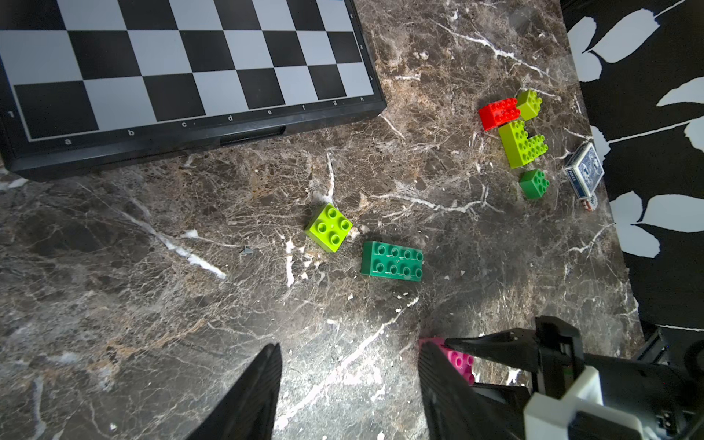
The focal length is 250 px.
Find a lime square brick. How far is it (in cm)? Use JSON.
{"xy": [328, 228], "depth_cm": 22.6}
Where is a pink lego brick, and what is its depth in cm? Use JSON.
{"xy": [460, 359], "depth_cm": 24.1}
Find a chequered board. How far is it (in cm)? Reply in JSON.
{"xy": [108, 65], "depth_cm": 16.4}
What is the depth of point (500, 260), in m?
0.35
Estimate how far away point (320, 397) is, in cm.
22.2
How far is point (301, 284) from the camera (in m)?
0.23
